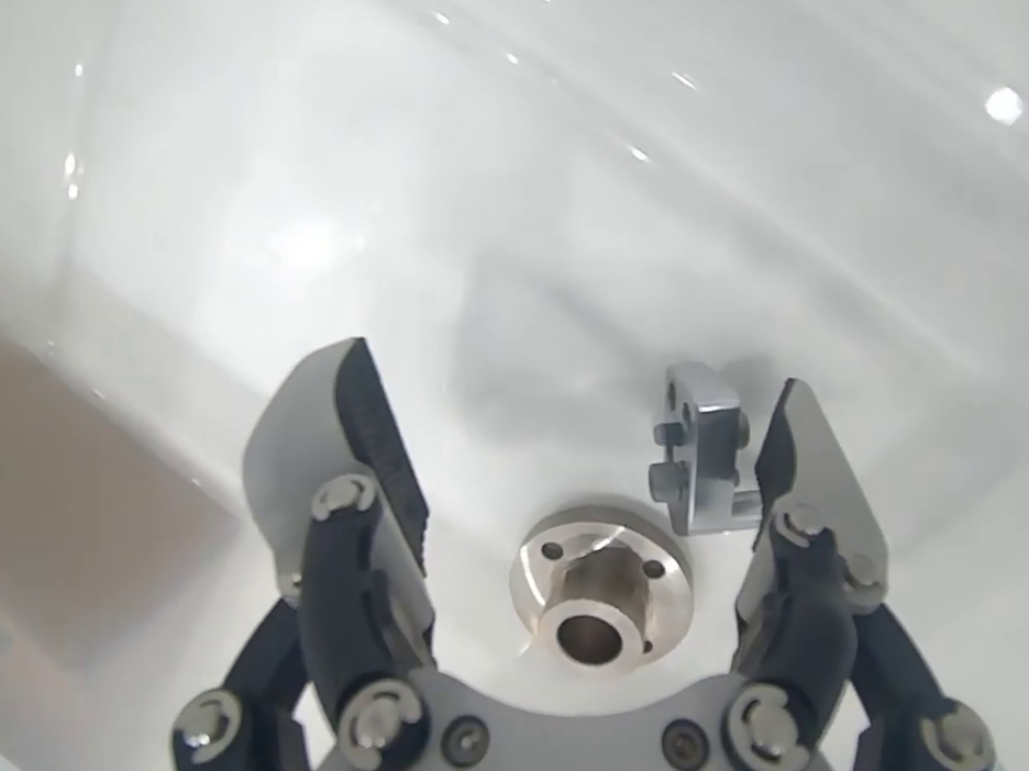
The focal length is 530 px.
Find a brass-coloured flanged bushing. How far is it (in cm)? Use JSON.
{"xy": [601, 593], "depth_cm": 14.4}
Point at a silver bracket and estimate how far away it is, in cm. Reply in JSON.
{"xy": [695, 459], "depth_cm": 11.7}
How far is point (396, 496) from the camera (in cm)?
9.7
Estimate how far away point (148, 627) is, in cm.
14.5
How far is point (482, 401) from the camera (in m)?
0.149
